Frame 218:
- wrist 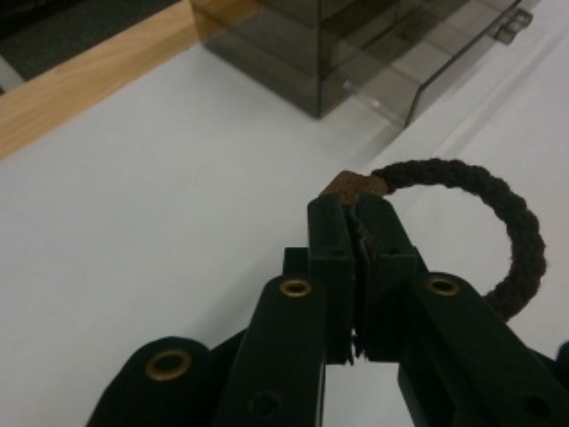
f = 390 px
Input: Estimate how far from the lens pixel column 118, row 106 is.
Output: 30.0 centimetres
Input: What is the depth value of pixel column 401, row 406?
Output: 17.8 centimetres
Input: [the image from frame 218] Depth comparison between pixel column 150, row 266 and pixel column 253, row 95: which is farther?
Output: pixel column 253, row 95
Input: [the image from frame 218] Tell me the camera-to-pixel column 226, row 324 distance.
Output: 20.6 centimetres
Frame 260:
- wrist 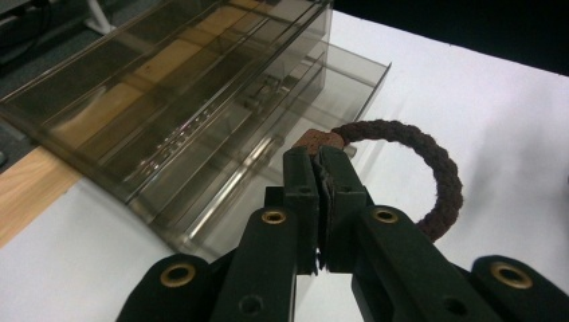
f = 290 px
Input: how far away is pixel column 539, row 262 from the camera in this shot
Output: 22.9 centimetres
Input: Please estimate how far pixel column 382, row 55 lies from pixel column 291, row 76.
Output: 17.9 centimetres
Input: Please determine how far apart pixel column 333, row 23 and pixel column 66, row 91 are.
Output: 34.3 centimetres
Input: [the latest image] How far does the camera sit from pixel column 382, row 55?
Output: 37.4 centimetres
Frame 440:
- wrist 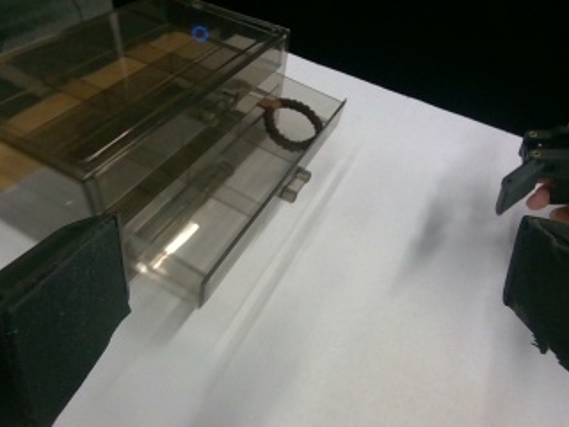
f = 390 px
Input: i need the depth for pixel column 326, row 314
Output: 27.9 centimetres
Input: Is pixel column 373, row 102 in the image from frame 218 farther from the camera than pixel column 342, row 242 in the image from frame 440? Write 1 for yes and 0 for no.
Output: 0
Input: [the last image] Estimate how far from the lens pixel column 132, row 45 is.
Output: 34.8 centimetres
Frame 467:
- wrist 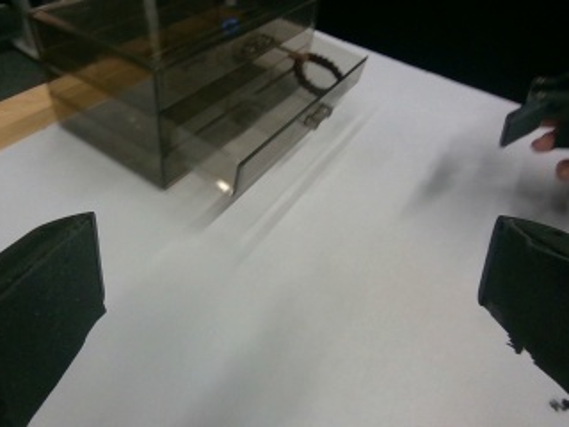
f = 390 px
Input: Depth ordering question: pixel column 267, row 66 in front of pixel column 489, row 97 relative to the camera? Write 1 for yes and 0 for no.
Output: 1
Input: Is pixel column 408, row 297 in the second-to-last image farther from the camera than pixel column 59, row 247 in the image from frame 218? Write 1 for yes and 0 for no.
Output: 1
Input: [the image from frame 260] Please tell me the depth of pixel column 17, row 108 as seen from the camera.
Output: 18.9 centimetres
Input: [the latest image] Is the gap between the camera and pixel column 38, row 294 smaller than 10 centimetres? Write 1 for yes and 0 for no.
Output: 1
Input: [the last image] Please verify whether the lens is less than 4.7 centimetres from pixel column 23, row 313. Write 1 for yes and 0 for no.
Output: 0
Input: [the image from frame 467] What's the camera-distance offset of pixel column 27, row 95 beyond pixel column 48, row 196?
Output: 11.4 centimetres
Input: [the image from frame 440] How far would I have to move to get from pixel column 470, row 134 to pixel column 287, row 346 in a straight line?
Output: 35.1 centimetres
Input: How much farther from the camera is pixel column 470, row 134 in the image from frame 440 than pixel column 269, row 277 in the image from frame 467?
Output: 18.6 centimetres
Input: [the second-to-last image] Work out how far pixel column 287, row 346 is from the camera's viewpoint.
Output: 25.9 centimetres
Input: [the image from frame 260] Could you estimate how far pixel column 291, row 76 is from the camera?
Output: 25.5 centimetres
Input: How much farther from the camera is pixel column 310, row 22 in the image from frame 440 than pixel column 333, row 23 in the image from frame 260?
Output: 36.2 centimetres
